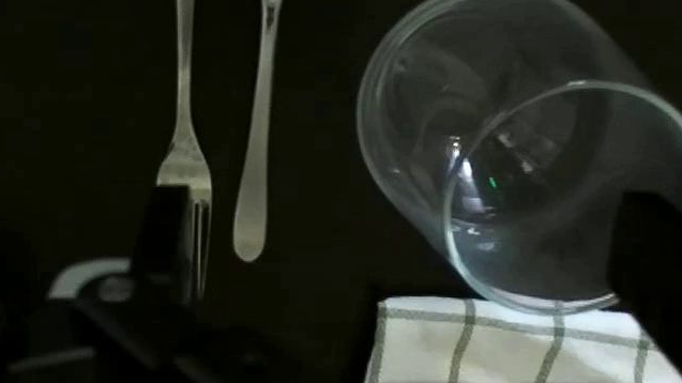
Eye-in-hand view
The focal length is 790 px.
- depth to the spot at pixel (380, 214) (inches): 13
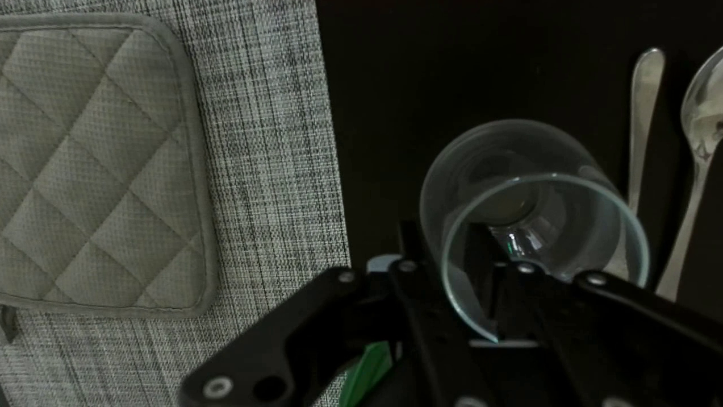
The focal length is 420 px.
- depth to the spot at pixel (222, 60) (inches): 10
